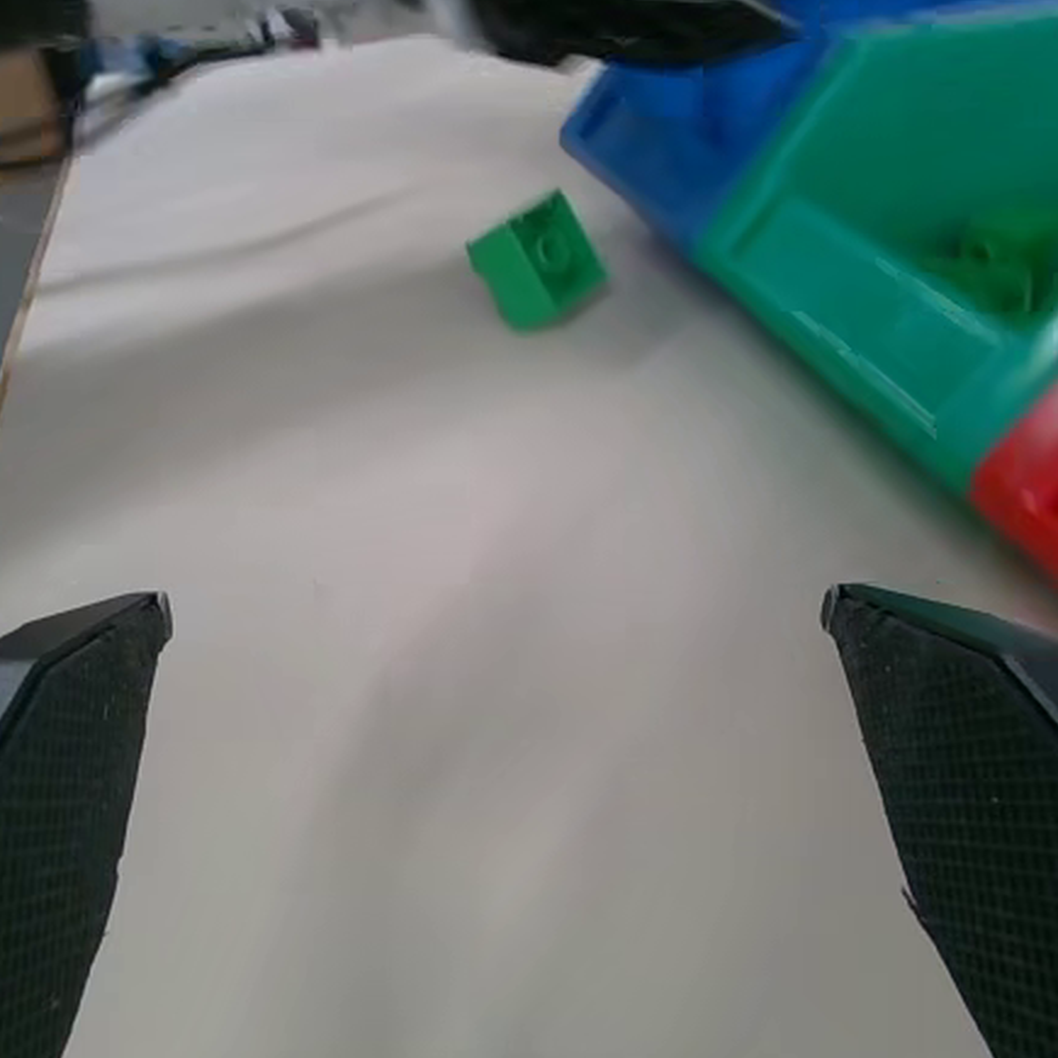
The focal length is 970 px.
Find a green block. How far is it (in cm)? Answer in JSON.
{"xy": [536, 263], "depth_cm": 29.0}
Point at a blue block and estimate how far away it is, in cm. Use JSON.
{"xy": [667, 137], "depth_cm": 30.8}
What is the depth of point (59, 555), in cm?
23.6
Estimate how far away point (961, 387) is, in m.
0.19
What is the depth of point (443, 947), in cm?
14.8
